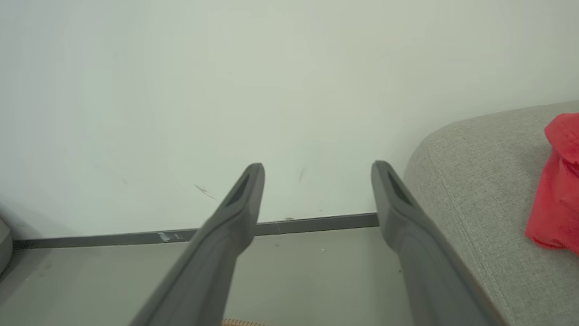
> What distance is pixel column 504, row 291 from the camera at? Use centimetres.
18.0
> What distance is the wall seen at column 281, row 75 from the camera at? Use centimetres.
47.2
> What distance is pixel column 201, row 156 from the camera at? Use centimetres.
61.2
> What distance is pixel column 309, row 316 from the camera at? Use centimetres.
53.2
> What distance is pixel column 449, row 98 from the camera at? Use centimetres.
44.8
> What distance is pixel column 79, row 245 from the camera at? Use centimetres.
90.2
